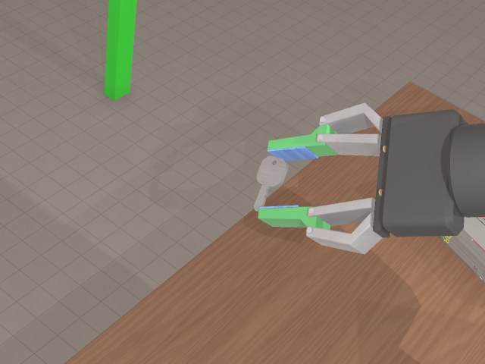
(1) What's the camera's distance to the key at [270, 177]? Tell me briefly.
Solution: 66.3 cm or so.
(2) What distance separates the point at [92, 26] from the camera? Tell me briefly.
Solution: Its depth is about 226.7 cm.
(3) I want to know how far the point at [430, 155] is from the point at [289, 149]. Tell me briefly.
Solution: Straight line: 12.1 cm.
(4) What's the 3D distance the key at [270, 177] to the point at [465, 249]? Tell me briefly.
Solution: It comes to 36.3 cm.
